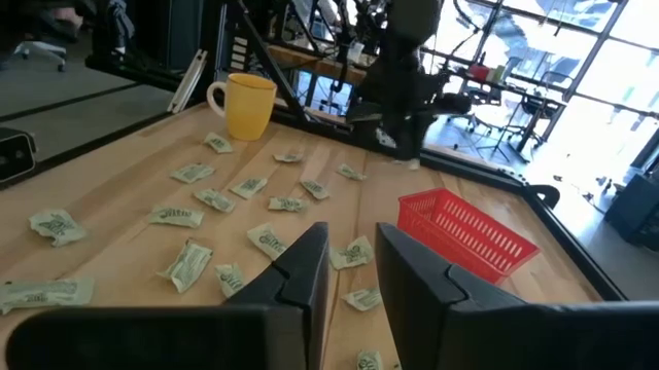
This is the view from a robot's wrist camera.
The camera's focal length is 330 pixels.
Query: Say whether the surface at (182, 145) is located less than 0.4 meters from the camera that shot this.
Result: no
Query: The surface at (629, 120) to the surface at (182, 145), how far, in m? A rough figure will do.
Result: 4.9 meters
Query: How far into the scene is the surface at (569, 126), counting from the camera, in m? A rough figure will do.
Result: 3.9 meters
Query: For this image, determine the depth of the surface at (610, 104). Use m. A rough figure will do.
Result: 3.7 meters
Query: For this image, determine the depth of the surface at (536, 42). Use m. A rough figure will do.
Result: 3.8 meters
